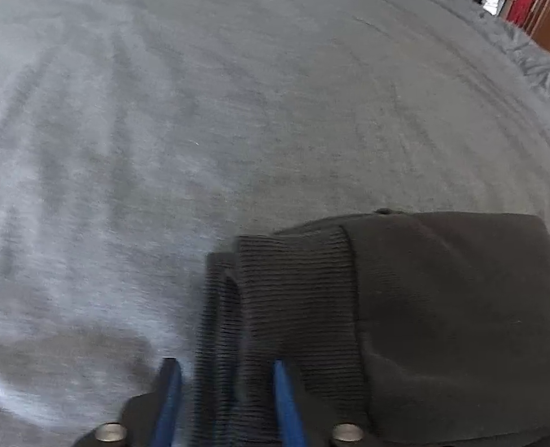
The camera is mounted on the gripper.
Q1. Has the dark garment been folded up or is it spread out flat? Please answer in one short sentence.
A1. The dark garment is folded up.

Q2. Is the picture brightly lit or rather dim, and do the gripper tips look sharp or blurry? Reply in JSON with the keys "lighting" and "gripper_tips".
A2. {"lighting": "rather dim", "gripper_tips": "blurry"}

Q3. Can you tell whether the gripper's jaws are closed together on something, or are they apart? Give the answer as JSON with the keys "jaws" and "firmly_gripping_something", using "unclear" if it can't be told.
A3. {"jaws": "apart", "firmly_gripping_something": "unclear"}

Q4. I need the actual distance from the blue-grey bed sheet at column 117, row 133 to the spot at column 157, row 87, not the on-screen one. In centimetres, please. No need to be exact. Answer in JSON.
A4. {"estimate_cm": 7}

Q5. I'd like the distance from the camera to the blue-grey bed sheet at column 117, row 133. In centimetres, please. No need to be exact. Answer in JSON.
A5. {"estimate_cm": 24}

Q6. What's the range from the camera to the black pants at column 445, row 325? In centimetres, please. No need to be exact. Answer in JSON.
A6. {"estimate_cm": 12}

